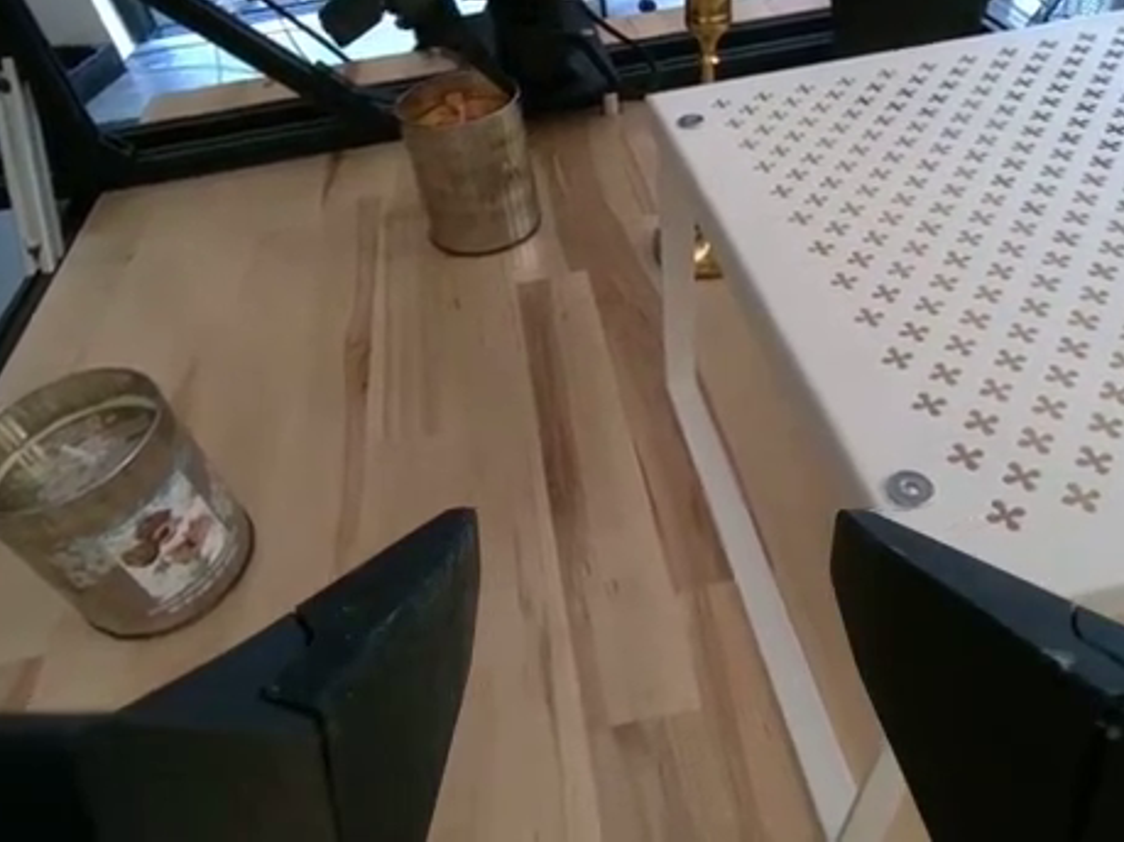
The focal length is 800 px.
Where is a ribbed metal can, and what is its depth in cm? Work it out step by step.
Pixel: (82, 476)
Endpoints: (14, 404), (222, 594)
Span in the image = √((222 - 14)² + (594 - 404)²) = 282 px
Physical span ≈ 11.3 cm
Depth = focal length × physical span / span in the image = 800 × 11.3 / 282 = 32.1 cm
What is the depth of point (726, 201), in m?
0.246
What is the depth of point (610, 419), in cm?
40.0
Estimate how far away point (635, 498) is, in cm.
36.3
